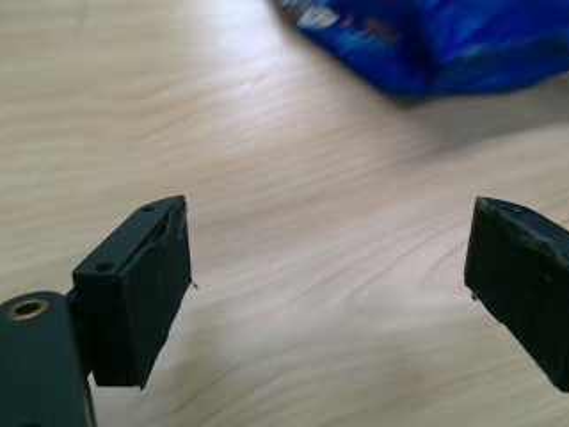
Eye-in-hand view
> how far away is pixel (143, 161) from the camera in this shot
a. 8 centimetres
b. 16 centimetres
b. 16 centimetres
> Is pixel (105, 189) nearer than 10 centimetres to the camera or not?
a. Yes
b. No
b. No
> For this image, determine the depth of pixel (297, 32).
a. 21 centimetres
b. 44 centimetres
a. 21 centimetres
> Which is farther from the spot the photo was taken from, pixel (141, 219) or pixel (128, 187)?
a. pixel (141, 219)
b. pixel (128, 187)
b. pixel (128, 187)
